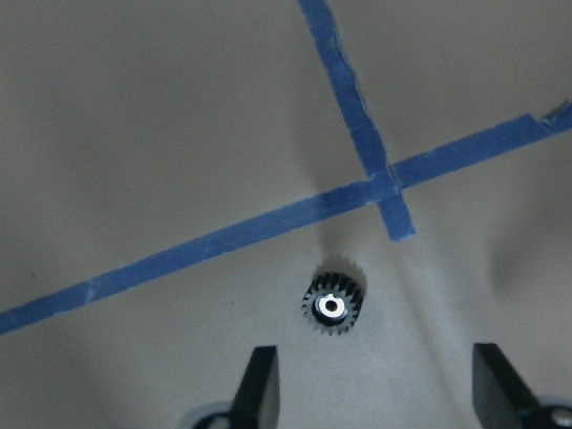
Input: Ignoring the half of the frame that the blue tape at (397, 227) is in, which half remains to look at, right or left?
Output: left
Input: After a horizontal flip (left swapped with right), which half of the image would the blue tape be in, right or left?
Output: left
